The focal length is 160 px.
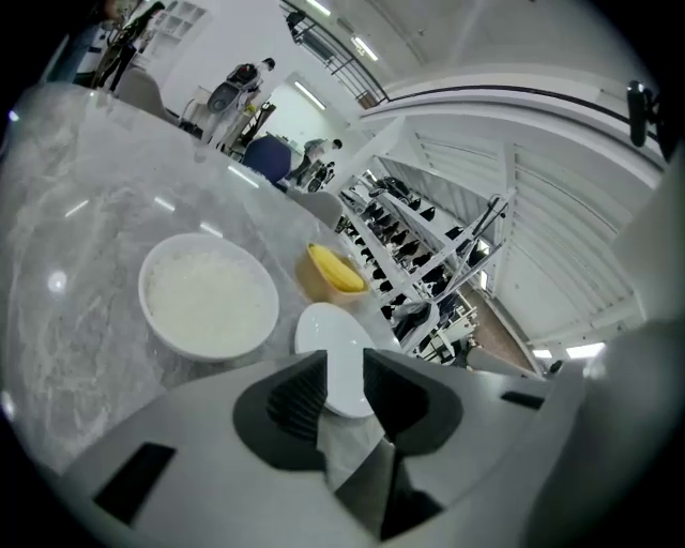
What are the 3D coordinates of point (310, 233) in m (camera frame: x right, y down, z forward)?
(-0.091, -0.113, 0.448)

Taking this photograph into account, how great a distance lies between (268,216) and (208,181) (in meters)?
0.140

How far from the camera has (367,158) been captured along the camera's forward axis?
203.0cm

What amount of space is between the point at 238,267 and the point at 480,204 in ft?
4.614

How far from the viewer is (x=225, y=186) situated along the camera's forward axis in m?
0.260

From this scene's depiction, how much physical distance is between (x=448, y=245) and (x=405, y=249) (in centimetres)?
89.3

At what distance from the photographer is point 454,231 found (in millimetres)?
1427

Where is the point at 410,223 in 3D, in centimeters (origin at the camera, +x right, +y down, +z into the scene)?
(70.4, -52.3, 156.9)

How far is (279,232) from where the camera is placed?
1.035 ft

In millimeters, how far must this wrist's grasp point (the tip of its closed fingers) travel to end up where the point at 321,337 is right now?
96

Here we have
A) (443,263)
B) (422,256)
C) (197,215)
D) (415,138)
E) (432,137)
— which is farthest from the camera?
(415,138)

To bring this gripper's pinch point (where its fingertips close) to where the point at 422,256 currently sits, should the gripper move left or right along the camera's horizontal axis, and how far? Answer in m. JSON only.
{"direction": "right", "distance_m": 0.832}

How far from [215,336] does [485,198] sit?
4.307 ft

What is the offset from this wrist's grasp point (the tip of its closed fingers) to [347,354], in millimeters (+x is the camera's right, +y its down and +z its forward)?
(-2, 60, 100)

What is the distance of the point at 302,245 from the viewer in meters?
0.358

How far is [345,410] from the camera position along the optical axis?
14.2 cm

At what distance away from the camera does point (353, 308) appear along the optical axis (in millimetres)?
334

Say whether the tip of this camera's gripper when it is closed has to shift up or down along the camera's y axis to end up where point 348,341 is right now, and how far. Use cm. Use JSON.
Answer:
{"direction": "down", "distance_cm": 5.1}

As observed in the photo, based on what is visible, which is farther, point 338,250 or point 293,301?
point 338,250

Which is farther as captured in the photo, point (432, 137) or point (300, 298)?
point (432, 137)

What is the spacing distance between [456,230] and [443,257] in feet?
2.832

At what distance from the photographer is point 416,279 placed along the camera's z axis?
935 mm

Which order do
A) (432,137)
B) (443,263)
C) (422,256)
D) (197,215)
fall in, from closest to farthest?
(197,215)
(443,263)
(422,256)
(432,137)

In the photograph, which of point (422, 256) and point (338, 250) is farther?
point (422, 256)

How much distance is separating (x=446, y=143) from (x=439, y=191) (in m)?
1.489

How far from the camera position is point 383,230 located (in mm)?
2077

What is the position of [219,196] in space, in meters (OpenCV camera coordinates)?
(-0.218, -0.136, 0.229)
